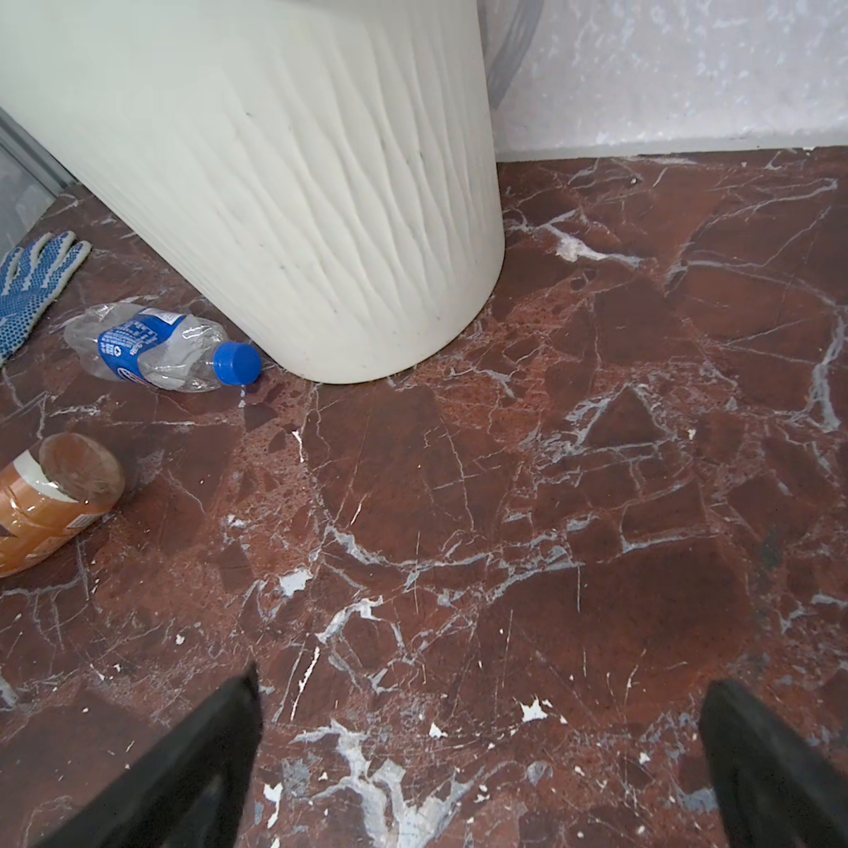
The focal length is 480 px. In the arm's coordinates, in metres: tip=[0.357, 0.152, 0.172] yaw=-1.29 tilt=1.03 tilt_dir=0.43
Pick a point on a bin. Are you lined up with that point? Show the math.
Bin: at (291, 184)
Spot straight below the gripper: (550, 722)
Gap right in the image ≈ -0.084 m
Gap up in the image ≈ 0.194 m
Image right, in the arm's axes = (cos(yaw), sin(yaw)) = (cos(-1.29), sin(-1.29)) = (0.277, -0.961)
Image up, in the arm's axes = (-sin(yaw), cos(yaw)) = (0.961, 0.277)
Move = gap right × image right + gap up × image up = -0.084 × (0.277, -0.961) + 0.194 × (0.961, 0.277) = (0.163, 0.134) m
Target = tip + move = (0.357, 0.152) + (0.163, 0.134) = (0.520, 0.286) m
Length of the move = √(0.163² + 0.134²) = 0.211 m
Lined up (within 0.02 m)? 0.211 ≥ 0.02, so no
